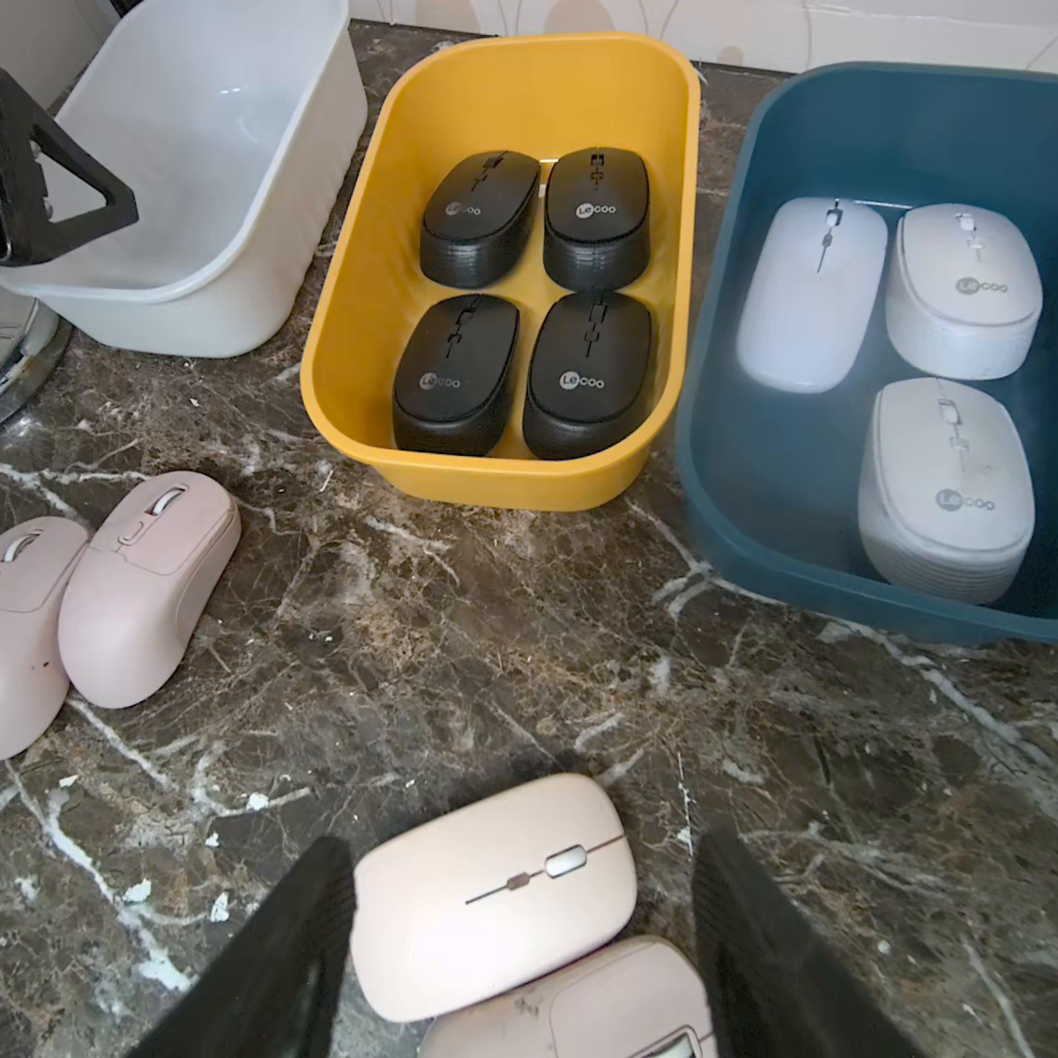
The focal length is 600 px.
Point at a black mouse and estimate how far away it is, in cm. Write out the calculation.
Pixel: (587, 387)
Edge pixels: (529, 371), (648, 381)
Span in pixels = √((648 - 529)² + (381 - 371)²) = 119 px
Physical span ≈ 5.6 cm
Distance = focal length × physical span / span in pixels = 600 × 5.6 / 119 = 28.2 cm
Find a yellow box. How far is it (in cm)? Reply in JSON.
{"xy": [540, 97], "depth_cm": 34.0}
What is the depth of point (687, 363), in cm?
23.3
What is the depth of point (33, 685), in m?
0.270
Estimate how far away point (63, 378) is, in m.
0.368
